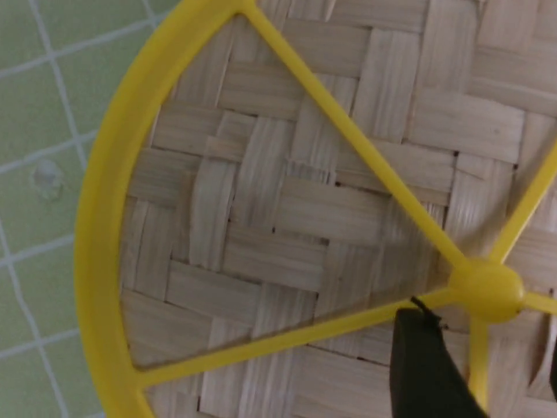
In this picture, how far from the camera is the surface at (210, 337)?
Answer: 143mm.
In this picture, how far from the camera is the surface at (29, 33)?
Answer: 239mm.
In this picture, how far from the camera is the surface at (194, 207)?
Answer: 142mm.
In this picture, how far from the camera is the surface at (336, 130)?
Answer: 137mm.
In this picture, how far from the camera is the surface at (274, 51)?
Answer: 141mm.
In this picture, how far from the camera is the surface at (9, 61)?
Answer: 240mm.
